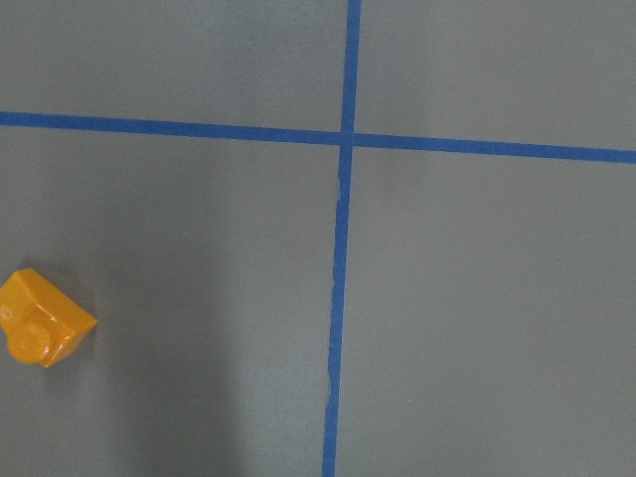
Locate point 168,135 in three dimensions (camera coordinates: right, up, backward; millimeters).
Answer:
(-111, 75, -340)

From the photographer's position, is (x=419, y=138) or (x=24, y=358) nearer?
(x=24, y=358)

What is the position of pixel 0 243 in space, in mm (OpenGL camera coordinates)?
(-234, -5, -336)

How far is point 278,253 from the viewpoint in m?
0.35

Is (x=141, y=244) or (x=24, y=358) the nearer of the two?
(x=24, y=358)

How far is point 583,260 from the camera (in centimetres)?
36.7

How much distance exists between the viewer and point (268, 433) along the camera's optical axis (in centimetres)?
35.4

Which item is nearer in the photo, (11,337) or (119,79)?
(11,337)

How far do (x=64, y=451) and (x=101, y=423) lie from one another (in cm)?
3.5

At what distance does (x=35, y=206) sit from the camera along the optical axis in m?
0.34

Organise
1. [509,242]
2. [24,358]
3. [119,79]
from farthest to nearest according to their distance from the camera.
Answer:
[509,242]
[119,79]
[24,358]

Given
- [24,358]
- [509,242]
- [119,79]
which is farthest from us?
[509,242]

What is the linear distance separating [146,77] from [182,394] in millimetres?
238

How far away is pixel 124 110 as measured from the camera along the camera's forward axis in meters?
0.34

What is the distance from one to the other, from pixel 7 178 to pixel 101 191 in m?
0.07

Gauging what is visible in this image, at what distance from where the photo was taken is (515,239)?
0.36 metres

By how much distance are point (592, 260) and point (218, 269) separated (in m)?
0.30

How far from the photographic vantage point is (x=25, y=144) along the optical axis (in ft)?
1.09

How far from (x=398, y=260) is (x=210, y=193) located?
15.3 cm

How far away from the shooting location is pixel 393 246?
1.166 ft

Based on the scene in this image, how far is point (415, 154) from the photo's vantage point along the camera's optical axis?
1.161 feet

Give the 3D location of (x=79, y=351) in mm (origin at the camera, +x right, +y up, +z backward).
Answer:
(-179, -85, -342)

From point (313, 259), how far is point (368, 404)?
122 millimetres
